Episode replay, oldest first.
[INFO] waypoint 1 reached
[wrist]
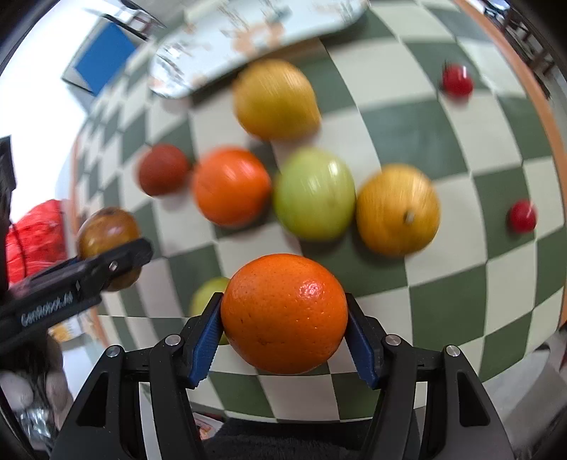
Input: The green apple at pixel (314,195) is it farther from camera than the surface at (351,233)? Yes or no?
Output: no
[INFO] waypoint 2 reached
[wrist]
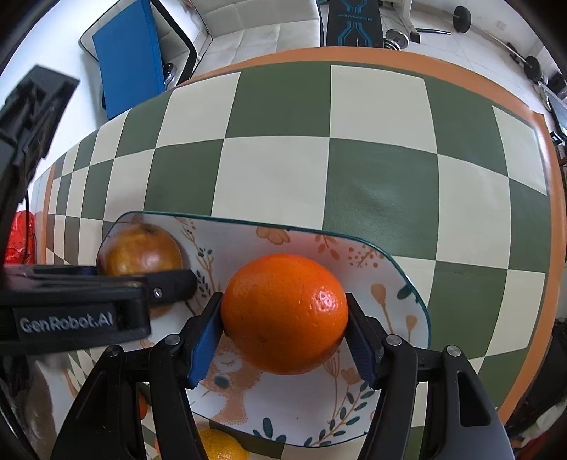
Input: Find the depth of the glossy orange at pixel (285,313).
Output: 8.0 centimeters
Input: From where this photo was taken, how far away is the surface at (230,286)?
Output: 9.4 centimeters
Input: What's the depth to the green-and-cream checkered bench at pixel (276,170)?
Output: 14.2 centimeters
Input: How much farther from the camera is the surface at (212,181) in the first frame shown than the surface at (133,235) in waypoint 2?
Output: 3.6 centimeters
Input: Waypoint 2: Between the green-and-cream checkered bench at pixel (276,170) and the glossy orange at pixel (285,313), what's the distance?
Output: 9.8 centimeters
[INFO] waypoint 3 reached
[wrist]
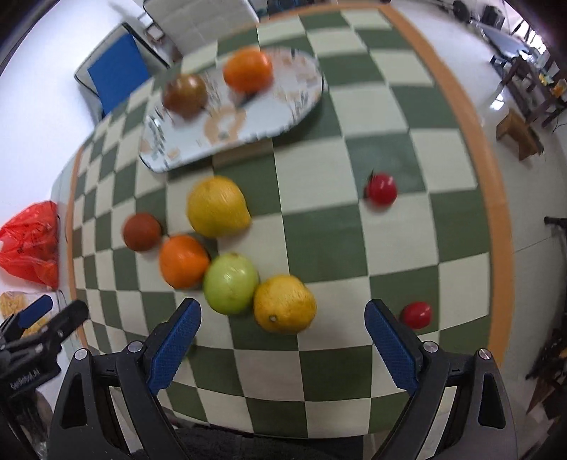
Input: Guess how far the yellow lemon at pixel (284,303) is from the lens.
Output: 17.3 centimeters
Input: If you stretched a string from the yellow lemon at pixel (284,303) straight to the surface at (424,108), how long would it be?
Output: 27.4 centimeters
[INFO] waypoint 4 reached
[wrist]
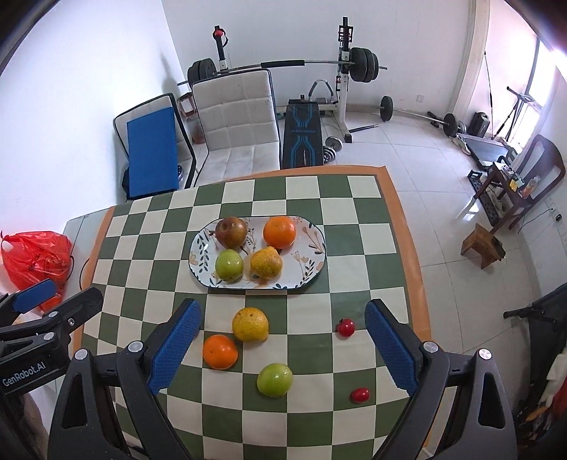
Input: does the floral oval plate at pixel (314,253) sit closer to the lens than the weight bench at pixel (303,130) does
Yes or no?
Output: yes
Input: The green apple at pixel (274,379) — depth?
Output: 28.4 centimeters
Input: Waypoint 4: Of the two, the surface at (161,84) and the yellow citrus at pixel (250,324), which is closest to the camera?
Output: the yellow citrus at pixel (250,324)
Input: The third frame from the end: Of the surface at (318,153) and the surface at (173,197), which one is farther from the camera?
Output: the surface at (173,197)
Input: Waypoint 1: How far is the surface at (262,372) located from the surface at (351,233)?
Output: 16.7 centimeters
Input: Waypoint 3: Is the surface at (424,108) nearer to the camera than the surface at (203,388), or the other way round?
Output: the surface at (424,108)
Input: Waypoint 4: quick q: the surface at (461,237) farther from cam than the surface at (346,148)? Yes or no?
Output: no
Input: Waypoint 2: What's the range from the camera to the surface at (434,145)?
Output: 11.6 centimeters
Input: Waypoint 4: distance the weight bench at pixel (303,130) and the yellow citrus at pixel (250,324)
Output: 155.7 centimeters
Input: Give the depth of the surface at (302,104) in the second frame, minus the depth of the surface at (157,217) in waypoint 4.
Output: -38.4 centimeters
